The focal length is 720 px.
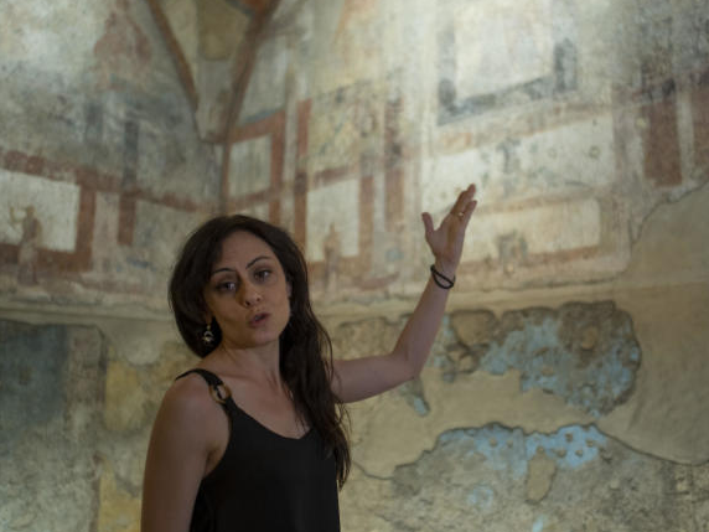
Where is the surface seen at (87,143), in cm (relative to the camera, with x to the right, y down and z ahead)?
(-159, -73, 431)

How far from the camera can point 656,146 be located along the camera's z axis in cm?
314

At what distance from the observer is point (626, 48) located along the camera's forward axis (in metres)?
3.30

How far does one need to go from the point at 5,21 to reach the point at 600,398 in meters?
3.68

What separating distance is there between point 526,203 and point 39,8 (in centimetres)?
298

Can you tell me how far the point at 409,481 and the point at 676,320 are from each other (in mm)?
1536

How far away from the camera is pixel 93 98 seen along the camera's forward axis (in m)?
4.39

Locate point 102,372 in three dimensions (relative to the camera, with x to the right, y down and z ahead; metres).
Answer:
(-1.44, 0.61, 4.13)

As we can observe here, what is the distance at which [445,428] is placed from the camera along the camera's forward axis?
357 centimetres

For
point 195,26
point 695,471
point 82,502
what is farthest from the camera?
point 195,26

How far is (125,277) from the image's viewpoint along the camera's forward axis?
4375mm

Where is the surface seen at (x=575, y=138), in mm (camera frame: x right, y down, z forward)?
(1048, -604, 3389)

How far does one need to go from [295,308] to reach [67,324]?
2.69 metres

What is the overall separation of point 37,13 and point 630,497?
401 centimetres

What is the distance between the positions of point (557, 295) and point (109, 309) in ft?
8.39

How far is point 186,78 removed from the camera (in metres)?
4.94

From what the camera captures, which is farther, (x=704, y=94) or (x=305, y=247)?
(x=305, y=247)

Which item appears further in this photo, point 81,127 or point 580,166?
point 81,127

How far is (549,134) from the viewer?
347cm

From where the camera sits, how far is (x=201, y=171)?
4915 mm

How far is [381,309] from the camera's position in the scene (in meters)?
3.97

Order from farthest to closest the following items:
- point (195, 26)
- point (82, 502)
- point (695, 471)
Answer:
point (195, 26) → point (82, 502) → point (695, 471)
